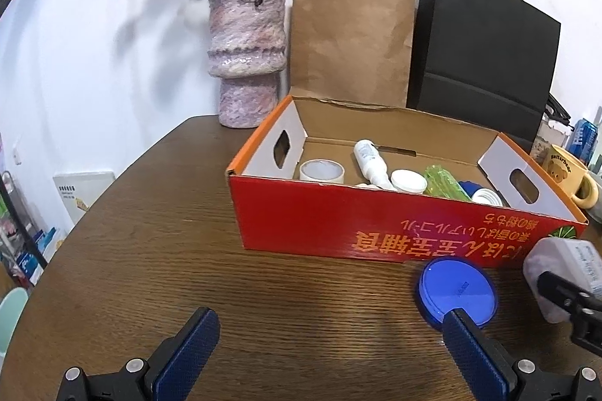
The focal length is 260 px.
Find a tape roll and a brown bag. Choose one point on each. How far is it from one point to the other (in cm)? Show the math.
Tape roll: pixel (321, 170), depth ≈ 26.3 cm
Brown bag: pixel (353, 42), depth ≈ 34.1 cm
Difference across the image ≈ 24.5 cm
Depth difference = 34.1 - 26.3 = 7.8 cm
Straight-line distance = √(difference across the image² + depth difference²) = √(24.5² + 7.8²) = 25.7 cm
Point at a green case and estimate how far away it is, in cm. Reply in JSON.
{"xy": [446, 183], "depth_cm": 25.4}
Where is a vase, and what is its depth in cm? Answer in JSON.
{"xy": [246, 55], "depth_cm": 31.0}
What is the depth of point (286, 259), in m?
0.203
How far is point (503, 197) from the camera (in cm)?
30.3
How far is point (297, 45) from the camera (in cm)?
36.2
